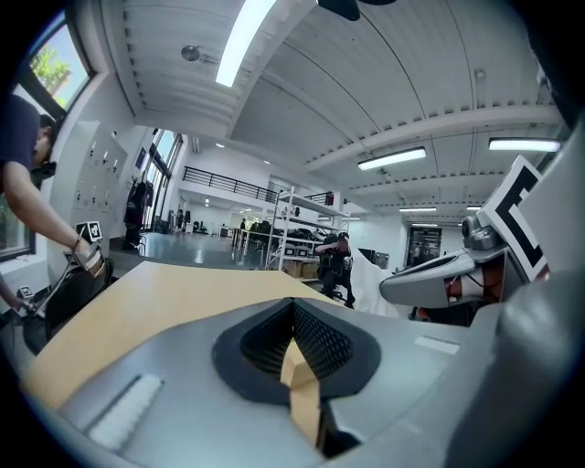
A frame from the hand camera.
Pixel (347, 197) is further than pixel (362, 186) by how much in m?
0.59
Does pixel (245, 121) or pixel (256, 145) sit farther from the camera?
pixel (256, 145)
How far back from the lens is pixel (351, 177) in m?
3.30
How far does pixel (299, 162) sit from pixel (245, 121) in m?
1.49
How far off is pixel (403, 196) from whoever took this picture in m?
3.37
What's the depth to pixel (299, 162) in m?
2.97
